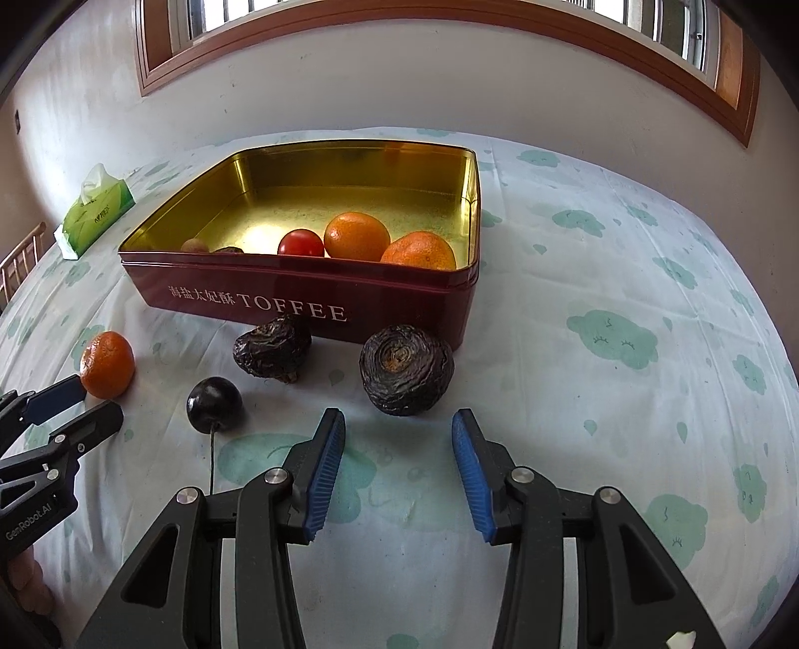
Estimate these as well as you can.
estimated 3D distance, the wrinkled dark passion fruit at (406,366) to the tomato at (298,242) (cm):
10.2
the wrinkled dark passion fruit at (406,366) span across (cm):
3.8
farther item, the wrinkled dark passion fruit at (406,366) vs the cloth:
cloth
